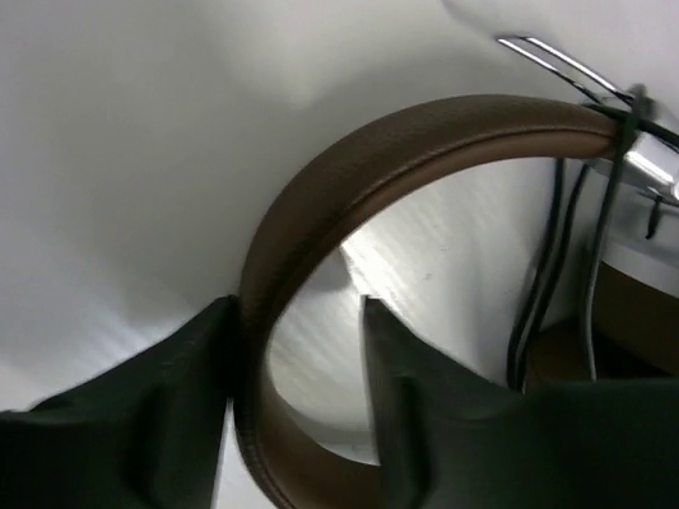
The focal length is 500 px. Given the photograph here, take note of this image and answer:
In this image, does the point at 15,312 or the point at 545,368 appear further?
the point at 545,368

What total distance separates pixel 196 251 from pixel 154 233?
1.3 cm

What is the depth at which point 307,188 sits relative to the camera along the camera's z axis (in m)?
0.13

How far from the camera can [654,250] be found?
14.5 centimetres

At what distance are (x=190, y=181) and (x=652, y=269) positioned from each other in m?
0.13

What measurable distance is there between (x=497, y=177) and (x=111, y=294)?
0.409 feet

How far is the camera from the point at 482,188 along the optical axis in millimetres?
164

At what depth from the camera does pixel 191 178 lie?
13.5cm

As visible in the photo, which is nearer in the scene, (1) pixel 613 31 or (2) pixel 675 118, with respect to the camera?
(1) pixel 613 31

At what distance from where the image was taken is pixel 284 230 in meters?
0.12

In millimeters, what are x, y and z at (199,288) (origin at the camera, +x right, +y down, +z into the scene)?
(-42, 10, 148)

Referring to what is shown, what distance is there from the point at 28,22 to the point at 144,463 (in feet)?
0.34

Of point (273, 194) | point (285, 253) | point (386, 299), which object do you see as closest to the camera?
point (285, 253)

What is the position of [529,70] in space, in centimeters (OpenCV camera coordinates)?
(5.8, -5.7, 15.4)

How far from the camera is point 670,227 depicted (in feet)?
0.46

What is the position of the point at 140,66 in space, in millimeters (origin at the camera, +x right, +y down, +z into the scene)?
(-50, -47, 121)

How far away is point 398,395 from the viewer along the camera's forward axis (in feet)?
0.27

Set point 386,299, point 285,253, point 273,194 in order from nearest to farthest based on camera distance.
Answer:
point 285,253
point 273,194
point 386,299

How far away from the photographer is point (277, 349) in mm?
164

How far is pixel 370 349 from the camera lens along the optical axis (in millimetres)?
121

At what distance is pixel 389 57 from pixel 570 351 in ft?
0.39

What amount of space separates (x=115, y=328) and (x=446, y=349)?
0.11 m
